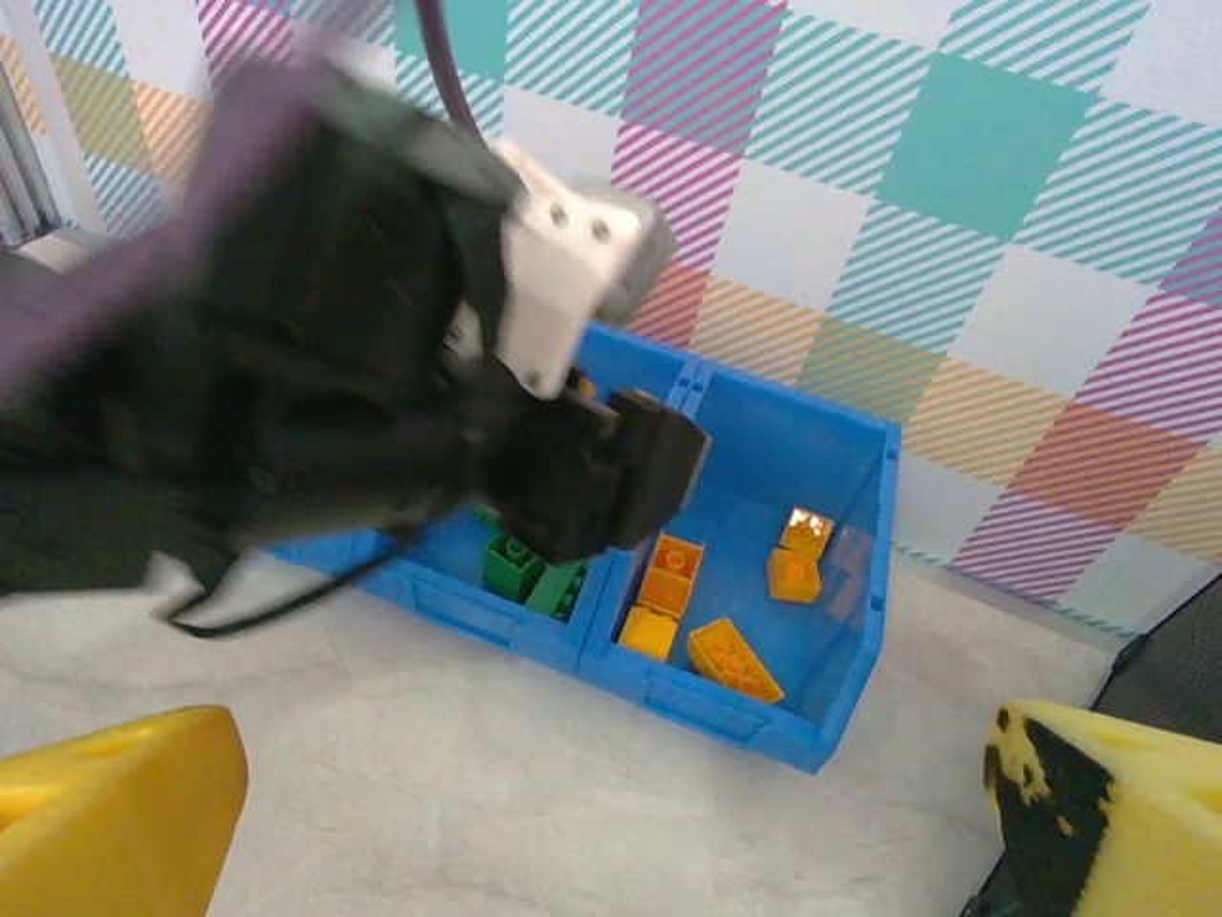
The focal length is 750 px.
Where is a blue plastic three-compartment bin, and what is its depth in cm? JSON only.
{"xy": [787, 449], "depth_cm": 57.1}
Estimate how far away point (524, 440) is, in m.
0.26
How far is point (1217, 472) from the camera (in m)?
0.50
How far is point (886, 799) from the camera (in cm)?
45.9
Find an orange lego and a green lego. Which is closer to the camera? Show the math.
Orange lego: at (795, 581), depth ≈ 54.2 cm
Green lego: at (510, 564), depth ≈ 48.4 cm
Comparison: 48.4 < 54.2
Closer: green lego
